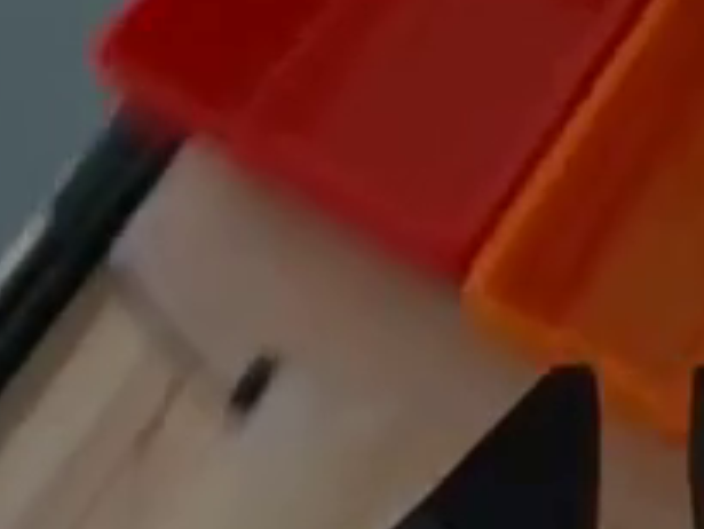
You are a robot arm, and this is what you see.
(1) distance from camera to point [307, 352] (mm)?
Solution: It's about 326 millimeters away.
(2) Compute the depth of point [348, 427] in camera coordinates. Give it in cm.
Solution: Approximately 46.2 centimeters.
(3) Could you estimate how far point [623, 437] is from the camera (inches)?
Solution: The camera is 11.5 inches from point [623, 437].
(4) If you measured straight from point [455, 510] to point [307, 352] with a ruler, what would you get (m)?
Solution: It's about 0.253 meters.
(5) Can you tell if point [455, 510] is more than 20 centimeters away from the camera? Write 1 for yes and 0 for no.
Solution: 0
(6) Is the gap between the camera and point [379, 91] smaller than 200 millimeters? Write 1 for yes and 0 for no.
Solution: 0
